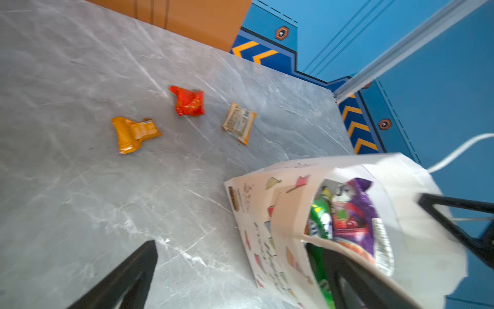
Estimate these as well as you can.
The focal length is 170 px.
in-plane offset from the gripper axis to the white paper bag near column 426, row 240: right: 25 cm and down: 12 cm
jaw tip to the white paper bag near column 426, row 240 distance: 29 cm
